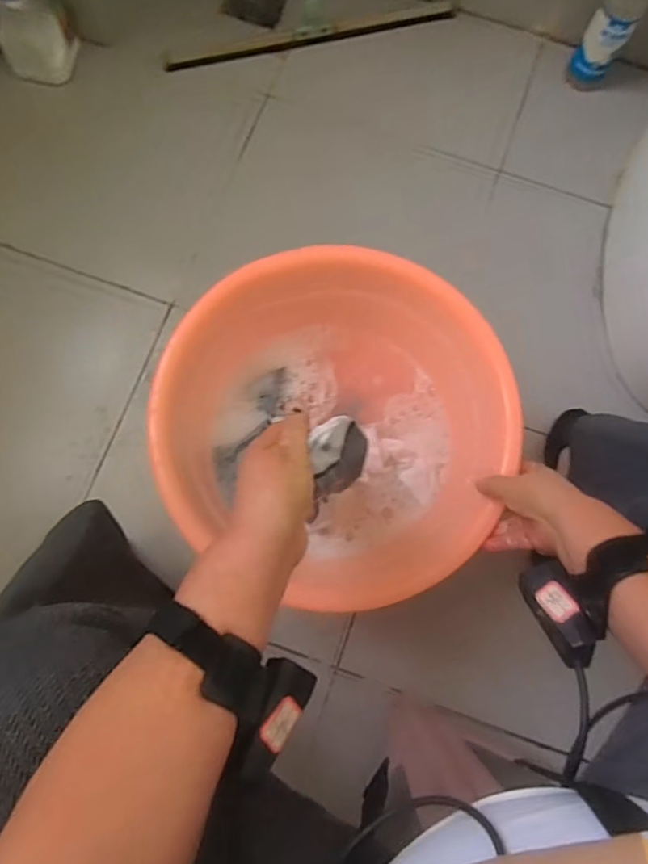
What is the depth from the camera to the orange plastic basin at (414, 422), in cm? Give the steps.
Edges: (146, 429), (523, 429)
True size across the view ≈ 41.4 cm
Size in pixels = 523 - 146 = 377 px
Focal length ≈ 580 px
Depth = focal length × true size / size in pixels = 580 × 41.4 / 377 = 63.7 cm
